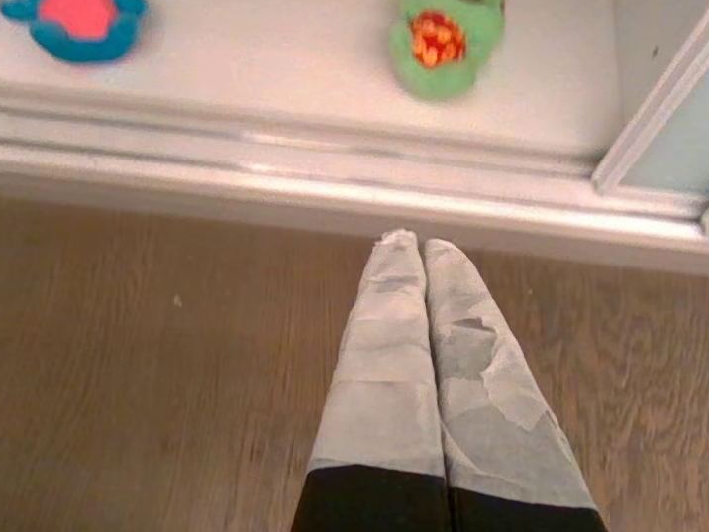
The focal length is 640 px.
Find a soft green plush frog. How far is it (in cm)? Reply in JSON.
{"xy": [451, 23], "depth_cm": 72.5}
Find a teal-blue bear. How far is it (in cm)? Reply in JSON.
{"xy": [81, 8], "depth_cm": 70.6}
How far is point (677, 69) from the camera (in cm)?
56.1
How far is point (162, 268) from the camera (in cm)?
76.0
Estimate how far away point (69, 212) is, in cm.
78.2
